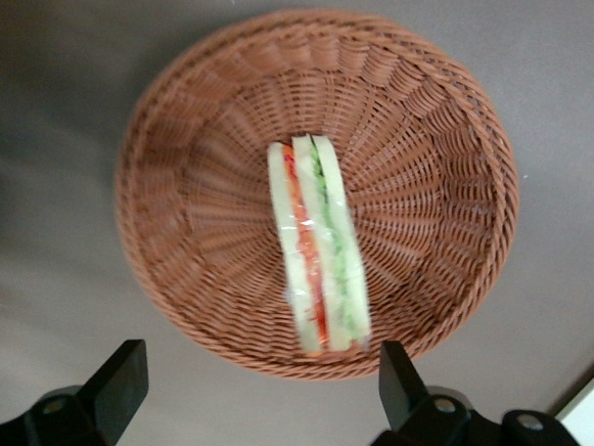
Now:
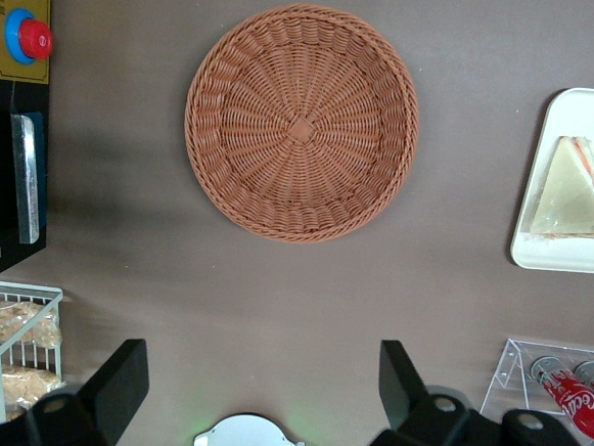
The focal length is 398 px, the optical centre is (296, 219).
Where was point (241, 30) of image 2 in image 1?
[259, 29]
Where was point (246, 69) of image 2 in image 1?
[253, 90]
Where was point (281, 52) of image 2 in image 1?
[319, 82]
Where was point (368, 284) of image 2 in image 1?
[336, 419]
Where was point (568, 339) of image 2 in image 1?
out of view
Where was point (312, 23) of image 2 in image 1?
[389, 58]
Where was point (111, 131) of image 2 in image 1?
[7, 113]
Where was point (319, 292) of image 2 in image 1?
[267, 409]
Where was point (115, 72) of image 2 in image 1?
[26, 18]
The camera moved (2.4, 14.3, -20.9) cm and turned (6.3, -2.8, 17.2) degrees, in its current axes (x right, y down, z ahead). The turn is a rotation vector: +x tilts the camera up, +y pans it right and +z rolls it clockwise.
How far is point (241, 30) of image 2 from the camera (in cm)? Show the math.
Same point in image 1: (259, 29)
Lens distortion: small
Corrected for the turn = (259, 29) rotated by (-6.3, 2.8, -17.2) degrees = (234, 96)
Disparity in y = 96 − 30 = 66 px
Pixels from centre = 96 − 219 = -123 px
Depth = (focal length × move down − pixels from centre × move ahead) / disparity = (398 × 14.3 − (-123) × (-20.9)) / 66 = (5691.4 − 2570.7) / 66 = 3120.7 / 66 = 47.3 cm
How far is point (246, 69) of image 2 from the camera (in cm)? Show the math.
Same point in image 1: (253, 90)
Lens distortion: small
Corrected for the turn = (253, 90) rotated by (-6.3, 2.8, -17.2) degrees = (245, 152)
Disparity in y = 152 − 69 = 83 px
Pixels from centre = 152 − 219 = -67 px
Depth = (focal length × move down − pixels from centre × move ahead) / disparity = (398 × 14.3 − (-67) × (-20.9)) / 83 = (5691.4 − 1400.3) / 83 = 4291.1 / 83 = 51.7 cm
